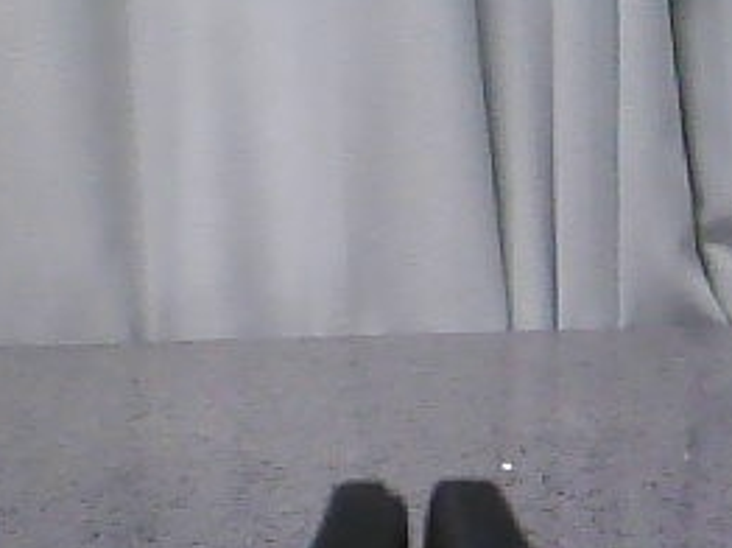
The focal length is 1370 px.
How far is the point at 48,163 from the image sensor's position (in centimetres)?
71.5

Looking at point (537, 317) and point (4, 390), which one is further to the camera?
point (537, 317)

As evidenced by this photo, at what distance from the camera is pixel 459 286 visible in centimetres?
72.9

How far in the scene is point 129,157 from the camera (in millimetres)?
728

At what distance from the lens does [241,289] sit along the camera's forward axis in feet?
2.420

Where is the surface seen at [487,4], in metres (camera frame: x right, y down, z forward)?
(0.064, -0.142, 0.714)

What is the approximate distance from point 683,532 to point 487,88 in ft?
1.025

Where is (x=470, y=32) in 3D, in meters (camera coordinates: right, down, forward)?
(0.054, -0.125, 0.705)

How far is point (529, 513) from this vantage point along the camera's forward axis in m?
0.495

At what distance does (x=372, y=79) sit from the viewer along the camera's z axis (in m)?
0.703

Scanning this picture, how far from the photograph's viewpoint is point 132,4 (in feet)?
2.330

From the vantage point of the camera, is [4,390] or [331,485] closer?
[331,485]

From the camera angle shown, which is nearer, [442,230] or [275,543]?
[275,543]

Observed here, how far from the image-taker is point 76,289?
28.84 inches

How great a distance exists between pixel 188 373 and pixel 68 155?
5.24 inches

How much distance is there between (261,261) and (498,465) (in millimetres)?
237

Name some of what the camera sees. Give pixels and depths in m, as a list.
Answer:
- grey speckled counter [85,527]: 0.496 m

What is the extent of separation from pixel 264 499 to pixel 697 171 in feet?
1.082
